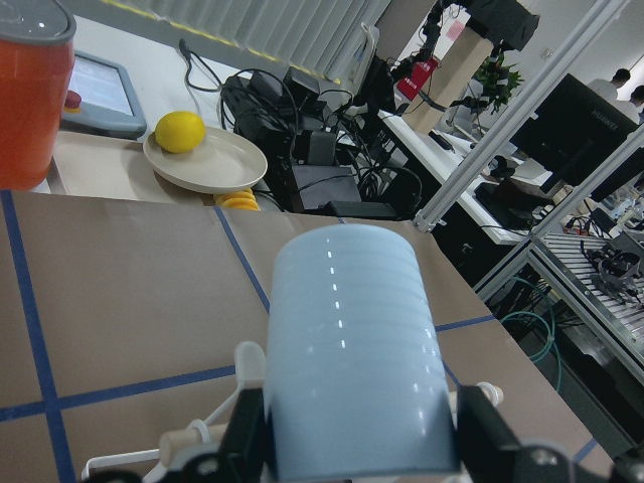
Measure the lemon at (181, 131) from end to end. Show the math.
Physical span ≈ 7.9 cm
Edges: (155, 131), (205, 131)
Apparent span = 205 - 155 = 50 px
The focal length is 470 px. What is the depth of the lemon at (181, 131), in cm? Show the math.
Distance = focal length · physical span / apparent span = 470 · 7.9 / 50 = 74.3 cm
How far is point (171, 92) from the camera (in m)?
0.959
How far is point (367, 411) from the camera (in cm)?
12.7
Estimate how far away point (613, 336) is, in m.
1.218
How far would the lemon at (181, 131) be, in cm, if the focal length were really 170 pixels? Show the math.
Distance = focal length · physical span / apparent span = 170 · 7.9 / 50 = 26.9 cm
